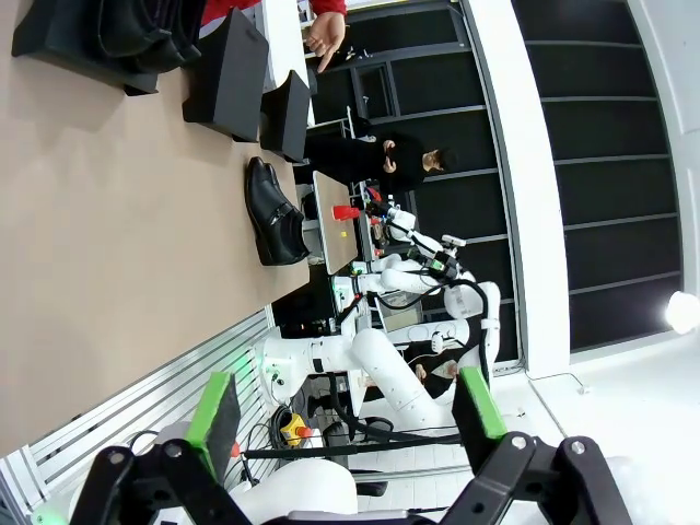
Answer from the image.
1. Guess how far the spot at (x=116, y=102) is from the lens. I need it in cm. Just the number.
45.9
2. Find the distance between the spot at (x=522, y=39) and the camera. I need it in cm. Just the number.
406.8
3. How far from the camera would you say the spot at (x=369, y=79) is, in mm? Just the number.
4974
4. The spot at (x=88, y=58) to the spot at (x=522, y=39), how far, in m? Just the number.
5.191
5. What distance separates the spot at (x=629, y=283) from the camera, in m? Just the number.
4.162
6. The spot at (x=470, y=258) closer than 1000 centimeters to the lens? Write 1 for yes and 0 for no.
1
